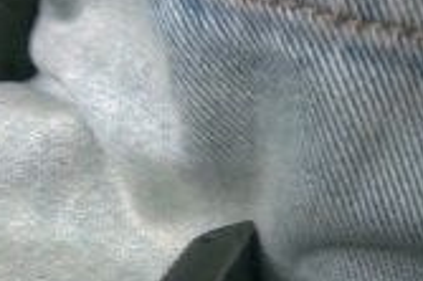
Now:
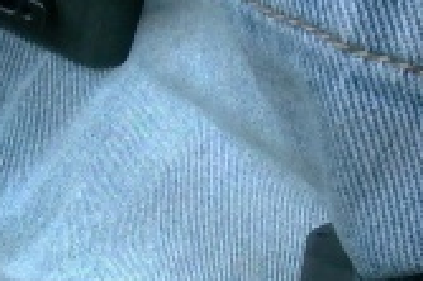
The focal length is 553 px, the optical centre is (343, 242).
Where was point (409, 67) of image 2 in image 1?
moved
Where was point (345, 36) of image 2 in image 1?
moved
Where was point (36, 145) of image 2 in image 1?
out of view
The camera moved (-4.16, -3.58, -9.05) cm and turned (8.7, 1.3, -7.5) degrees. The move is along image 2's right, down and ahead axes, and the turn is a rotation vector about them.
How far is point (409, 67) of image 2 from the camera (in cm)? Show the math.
Same point in image 1: it moved, so can't triangulate
Estimated depth ≈ 6.9 cm
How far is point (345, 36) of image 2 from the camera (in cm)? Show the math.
Same point in image 1: it moved, so can't triangulate
Estimated depth ≈ 6.8 cm
